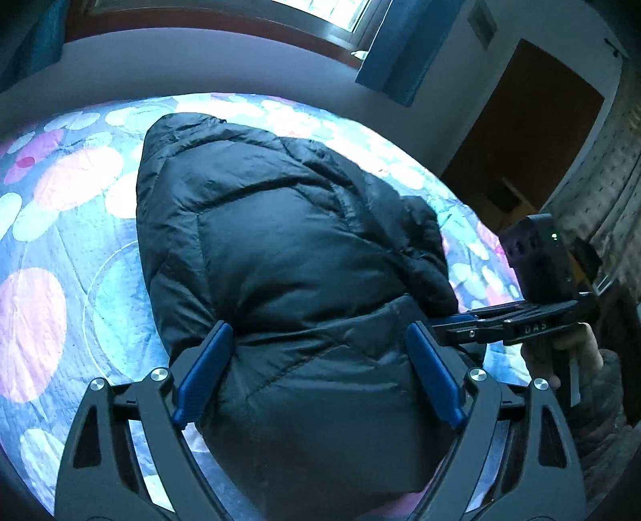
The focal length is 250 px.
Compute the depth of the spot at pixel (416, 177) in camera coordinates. 24.3 in
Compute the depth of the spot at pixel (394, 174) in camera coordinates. 22.4 in
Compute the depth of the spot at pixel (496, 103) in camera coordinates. 55.6 in
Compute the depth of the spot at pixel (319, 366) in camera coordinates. 4.0 in
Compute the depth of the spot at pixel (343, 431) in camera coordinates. 3.3 in
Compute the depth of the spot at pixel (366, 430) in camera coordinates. 3.3 in
